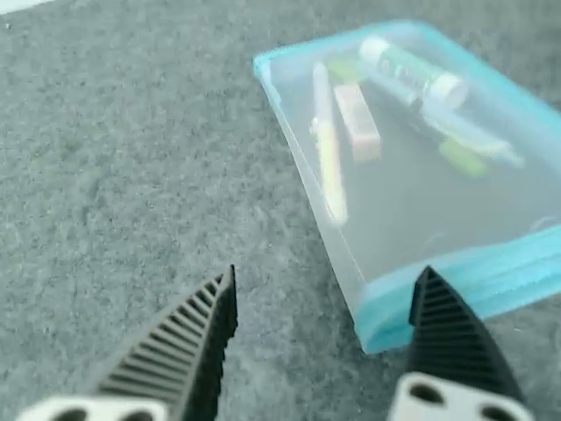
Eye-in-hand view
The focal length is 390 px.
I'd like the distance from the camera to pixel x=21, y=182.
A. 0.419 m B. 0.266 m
B

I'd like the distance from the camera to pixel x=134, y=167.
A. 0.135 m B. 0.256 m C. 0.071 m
B

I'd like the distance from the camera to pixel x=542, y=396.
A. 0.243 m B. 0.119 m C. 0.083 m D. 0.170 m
D

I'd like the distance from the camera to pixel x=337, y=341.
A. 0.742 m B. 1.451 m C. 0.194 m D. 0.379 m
C

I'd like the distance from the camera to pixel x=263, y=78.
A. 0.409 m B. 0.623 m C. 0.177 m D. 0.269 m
D

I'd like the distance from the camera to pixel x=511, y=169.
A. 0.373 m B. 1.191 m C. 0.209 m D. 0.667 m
C

